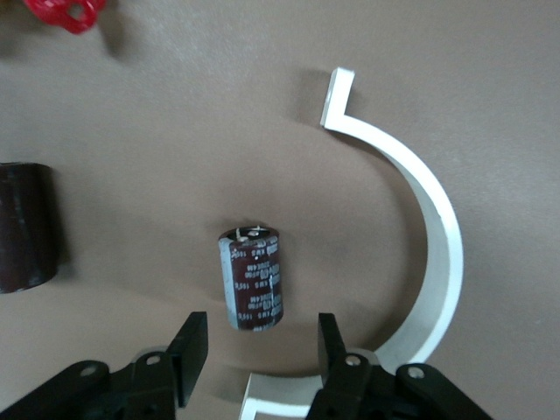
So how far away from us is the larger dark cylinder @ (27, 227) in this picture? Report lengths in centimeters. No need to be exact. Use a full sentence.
The larger dark cylinder @ (27, 227) is at a depth of 17 cm.
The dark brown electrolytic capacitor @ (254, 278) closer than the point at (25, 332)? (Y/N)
Y
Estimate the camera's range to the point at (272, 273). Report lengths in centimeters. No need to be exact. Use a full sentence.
The point at (272, 273) is at a depth of 17 cm.
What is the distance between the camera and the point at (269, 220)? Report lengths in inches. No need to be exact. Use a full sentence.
The depth of the point at (269, 220) is 7 in.
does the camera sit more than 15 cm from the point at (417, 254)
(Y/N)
Y
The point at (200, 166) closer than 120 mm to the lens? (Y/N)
N
